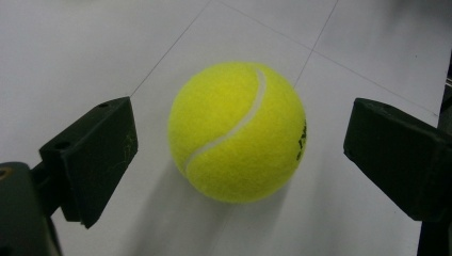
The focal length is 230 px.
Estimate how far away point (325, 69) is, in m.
0.18
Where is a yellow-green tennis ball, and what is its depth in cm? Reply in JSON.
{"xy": [238, 122], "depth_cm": 8.6}
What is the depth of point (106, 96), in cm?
14.8
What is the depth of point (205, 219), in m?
0.13
